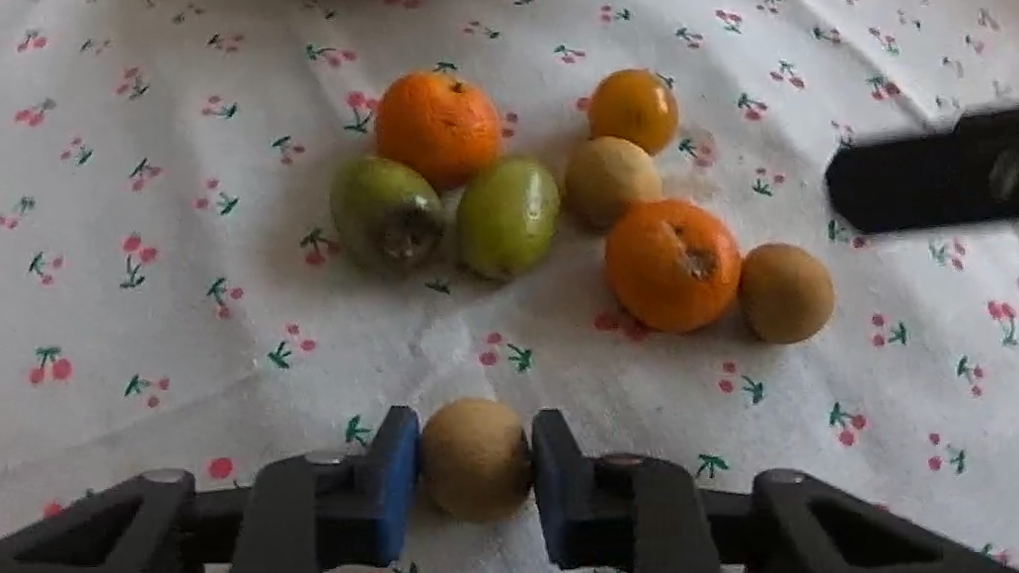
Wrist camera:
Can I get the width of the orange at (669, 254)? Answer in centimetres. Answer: It measures about 3.5 cm.
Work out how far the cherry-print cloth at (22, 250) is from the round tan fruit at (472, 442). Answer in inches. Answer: roughly 6.4 in
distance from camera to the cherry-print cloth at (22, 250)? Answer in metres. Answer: Roughly 0.201 m.
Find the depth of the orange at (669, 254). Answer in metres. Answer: Looks like 0.179 m.
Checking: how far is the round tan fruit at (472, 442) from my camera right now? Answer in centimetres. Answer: That's 13.5 cm.
